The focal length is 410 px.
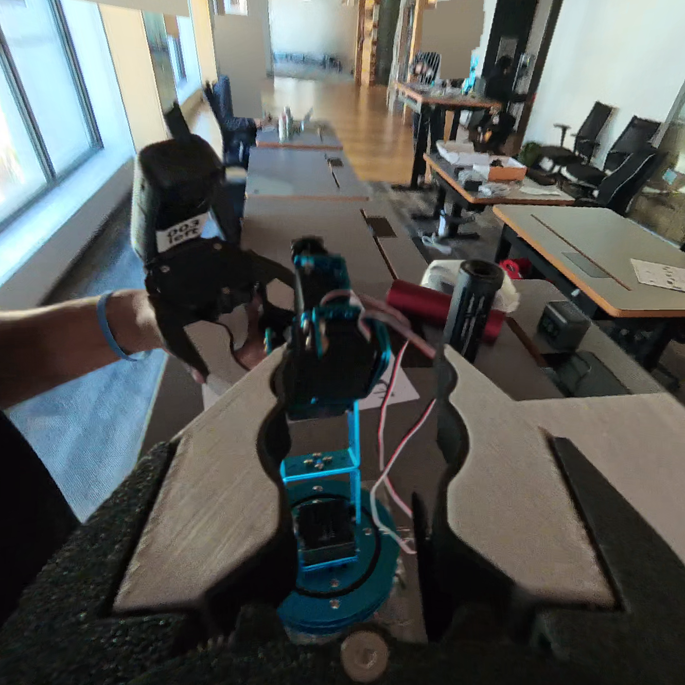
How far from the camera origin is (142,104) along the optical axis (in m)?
4.398

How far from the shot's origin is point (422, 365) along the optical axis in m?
0.641

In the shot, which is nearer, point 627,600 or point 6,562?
point 627,600

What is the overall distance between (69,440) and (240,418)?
2164 millimetres

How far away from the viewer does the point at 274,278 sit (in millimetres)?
326

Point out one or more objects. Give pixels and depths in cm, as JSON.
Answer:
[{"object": "black cylinder", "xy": [471, 309], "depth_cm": 52.0}]

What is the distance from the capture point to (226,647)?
0.161 ft

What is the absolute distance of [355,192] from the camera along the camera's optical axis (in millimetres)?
2794

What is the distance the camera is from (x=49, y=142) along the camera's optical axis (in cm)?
368.3

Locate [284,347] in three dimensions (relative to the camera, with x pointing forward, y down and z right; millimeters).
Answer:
(132, 3, -17)

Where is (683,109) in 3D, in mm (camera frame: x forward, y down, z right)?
(4309, -2334, 3495)

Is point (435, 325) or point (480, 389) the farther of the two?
point (435, 325)

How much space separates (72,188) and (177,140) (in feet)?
13.199

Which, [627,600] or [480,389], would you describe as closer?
[627,600]

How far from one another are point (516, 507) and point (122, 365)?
8.348 feet

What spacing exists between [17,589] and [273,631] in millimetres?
329

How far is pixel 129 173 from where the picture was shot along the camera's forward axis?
4524 millimetres

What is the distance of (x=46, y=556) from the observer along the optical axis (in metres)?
0.309
